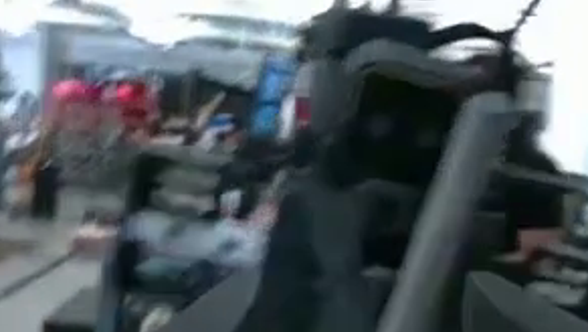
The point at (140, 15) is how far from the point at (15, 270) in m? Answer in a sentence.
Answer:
My estimate is 2.1 meters.
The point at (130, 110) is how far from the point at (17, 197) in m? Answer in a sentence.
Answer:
My estimate is 1.1 meters.
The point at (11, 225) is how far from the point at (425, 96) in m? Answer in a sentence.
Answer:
My estimate is 5.6 meters.
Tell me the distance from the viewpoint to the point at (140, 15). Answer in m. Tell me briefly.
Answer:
5.0 meters or so.
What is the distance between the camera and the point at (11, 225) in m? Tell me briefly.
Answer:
Looks like 5.3 meters.
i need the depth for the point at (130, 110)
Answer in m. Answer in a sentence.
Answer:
Its depth is about 5.1 meters.
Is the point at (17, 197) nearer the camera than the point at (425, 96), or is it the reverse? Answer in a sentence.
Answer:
I'd say the point at (425, 96).
